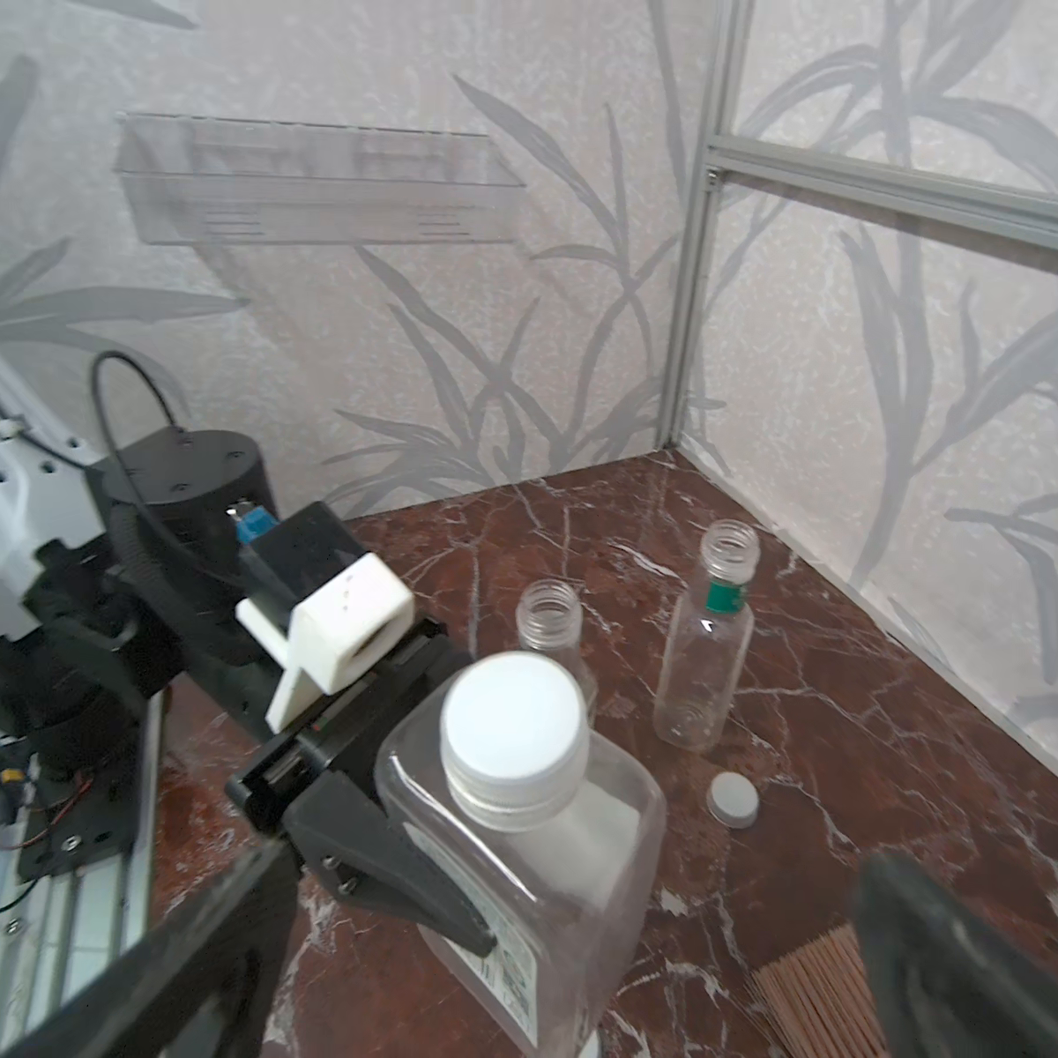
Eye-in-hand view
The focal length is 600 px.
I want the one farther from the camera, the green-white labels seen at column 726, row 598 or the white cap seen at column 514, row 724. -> green-white labels
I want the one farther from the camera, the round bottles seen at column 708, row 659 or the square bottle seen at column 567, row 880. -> round bottles
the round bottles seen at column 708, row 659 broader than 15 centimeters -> no
